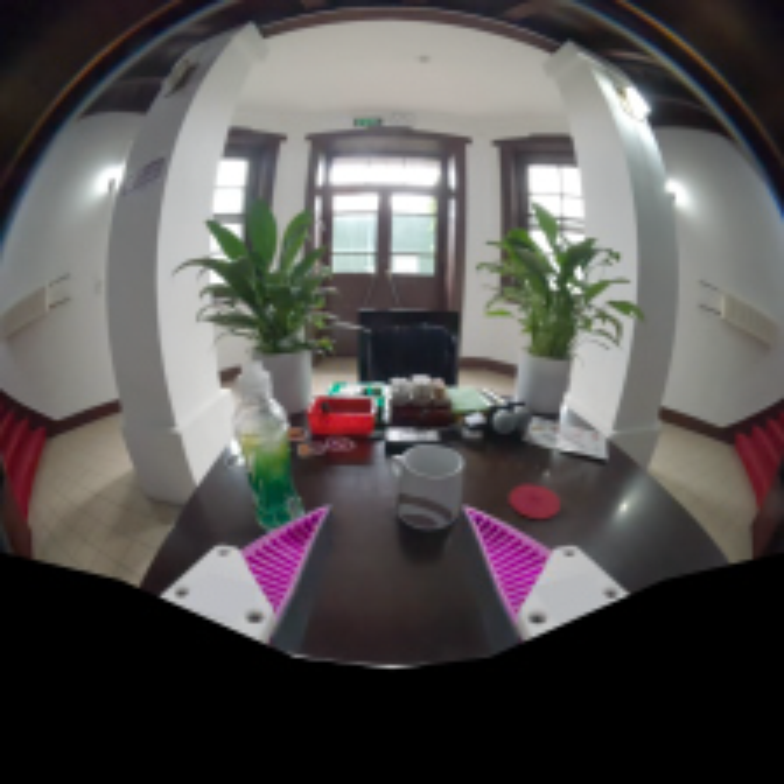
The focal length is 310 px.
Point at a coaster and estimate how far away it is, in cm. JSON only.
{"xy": [537, 505], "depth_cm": 42.2}
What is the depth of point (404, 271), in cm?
361.7
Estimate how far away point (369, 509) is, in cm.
43.2
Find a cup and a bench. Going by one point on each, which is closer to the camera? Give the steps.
Cup: pixel (428, 484), depth ≈ 37.0 cm
Bench: pixel (386, 579), depth ≈ 30.9 cm
Depths: 30.9 < 37.0
Closer: bench
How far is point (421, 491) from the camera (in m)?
0.376
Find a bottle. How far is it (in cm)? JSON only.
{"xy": [267, 460], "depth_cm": 32.3}
